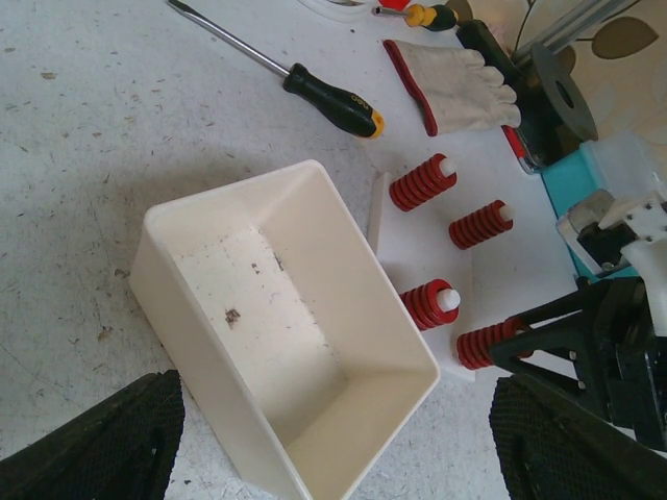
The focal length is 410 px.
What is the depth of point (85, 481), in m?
0.060
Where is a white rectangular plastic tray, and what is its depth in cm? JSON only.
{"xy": [281, 322], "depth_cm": 26.3}
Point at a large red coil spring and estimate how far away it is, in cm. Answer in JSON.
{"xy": [424, 182], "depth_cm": 34.3}
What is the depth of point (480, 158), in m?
0.534
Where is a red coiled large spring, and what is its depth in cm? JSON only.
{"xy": [420, 301], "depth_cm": 28.3}
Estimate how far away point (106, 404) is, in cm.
7.2
